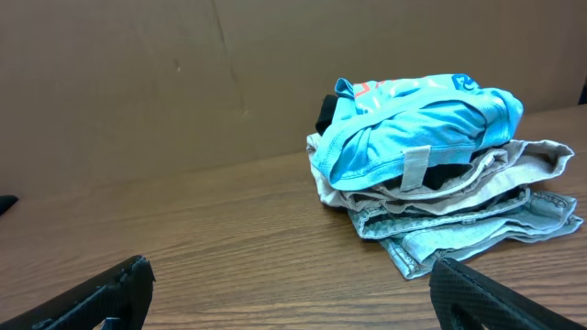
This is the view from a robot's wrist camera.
L/R offset to the garment at (413, 125) from the tips (inches)? Answer: 4.8 inches right.
What forward distance along the tool axis separates the fingertips from the garment at (413, 125) (inches)? Answer: 8.6 inches.
